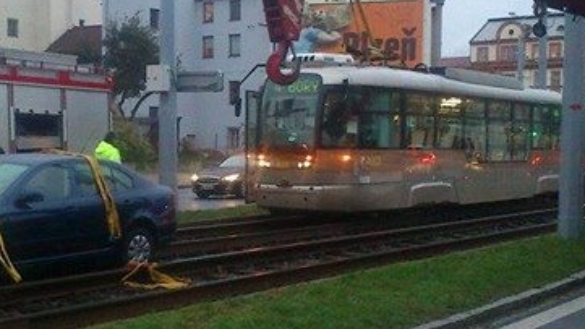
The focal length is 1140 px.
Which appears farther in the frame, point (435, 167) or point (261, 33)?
point (261, 33)

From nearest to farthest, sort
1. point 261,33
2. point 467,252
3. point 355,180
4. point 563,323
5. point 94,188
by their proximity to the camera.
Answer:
point 563,323 < point 94,188 < point 467,252 < point 355,180 < point 261,33

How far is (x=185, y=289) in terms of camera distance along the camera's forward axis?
12.2 m

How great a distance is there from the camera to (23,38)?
227ft

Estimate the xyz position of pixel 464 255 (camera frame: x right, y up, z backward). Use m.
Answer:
(2.19, -1.16, -14.81)

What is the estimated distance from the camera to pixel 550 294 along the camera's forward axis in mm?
12527

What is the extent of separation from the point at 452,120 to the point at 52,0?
5228cm

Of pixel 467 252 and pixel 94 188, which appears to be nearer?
pixel 94 188

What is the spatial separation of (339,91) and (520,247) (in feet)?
17.4

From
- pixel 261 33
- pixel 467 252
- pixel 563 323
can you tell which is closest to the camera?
pixel 563 323

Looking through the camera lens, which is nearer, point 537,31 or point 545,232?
point 537,31

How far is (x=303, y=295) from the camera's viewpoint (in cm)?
1115

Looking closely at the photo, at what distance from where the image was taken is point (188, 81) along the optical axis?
802 inches

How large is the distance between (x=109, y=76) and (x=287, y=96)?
3784mm

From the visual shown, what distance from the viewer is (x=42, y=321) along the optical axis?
10.2m

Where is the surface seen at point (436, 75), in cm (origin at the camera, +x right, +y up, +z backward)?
(281, 174, -2254)

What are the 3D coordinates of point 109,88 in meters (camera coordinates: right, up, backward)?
(-3.51, 1.46, -21.80)

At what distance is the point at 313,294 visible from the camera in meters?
11.3

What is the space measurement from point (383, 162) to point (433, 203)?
2034 mm

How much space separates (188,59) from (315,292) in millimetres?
61164

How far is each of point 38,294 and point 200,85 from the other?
29.0 feet

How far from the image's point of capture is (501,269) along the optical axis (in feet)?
43.9

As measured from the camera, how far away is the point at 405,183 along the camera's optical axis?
68.8 feet
